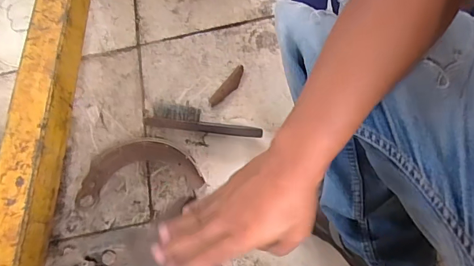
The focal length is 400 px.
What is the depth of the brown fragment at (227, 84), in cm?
84.1
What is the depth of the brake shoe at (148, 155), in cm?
75.7
